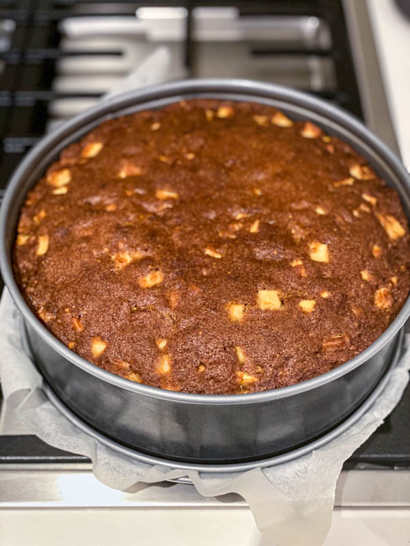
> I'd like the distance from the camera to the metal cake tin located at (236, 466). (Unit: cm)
About 61.8 cm.
